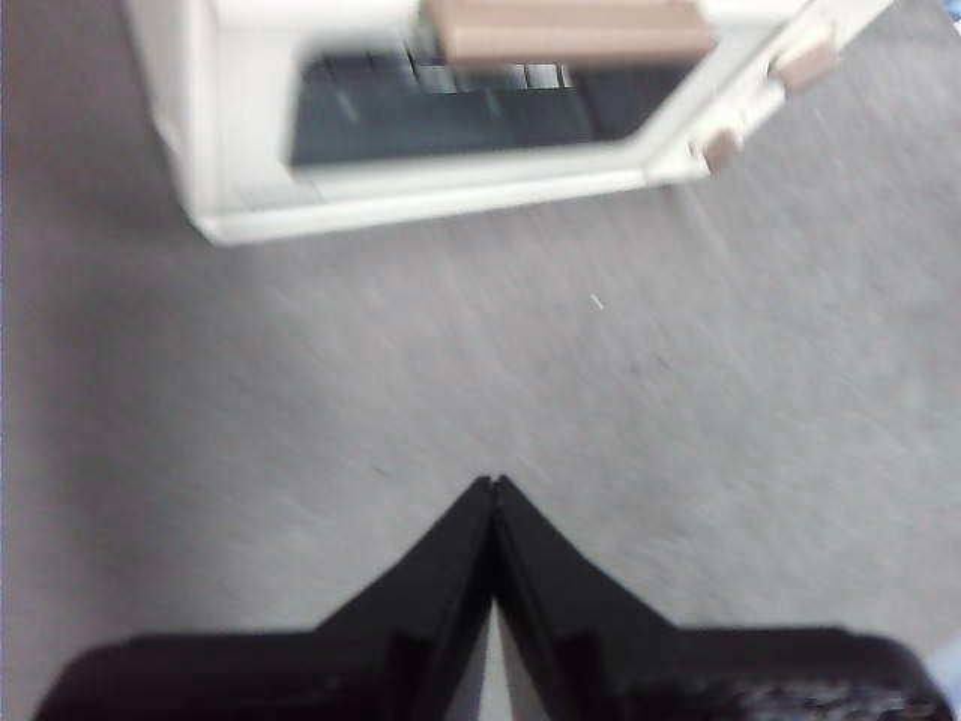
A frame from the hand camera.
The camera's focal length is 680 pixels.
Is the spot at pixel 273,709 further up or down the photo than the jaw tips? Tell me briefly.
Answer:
In the photo, the spot at pixel 273,709 appears further down.
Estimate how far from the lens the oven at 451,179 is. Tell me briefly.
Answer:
Maybe 15 inches.
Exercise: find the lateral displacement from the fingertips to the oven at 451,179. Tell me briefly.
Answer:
1 inch left or so.
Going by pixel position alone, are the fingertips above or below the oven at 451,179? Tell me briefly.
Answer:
The fingertips appear below the oven at 451,179 in the camera image.
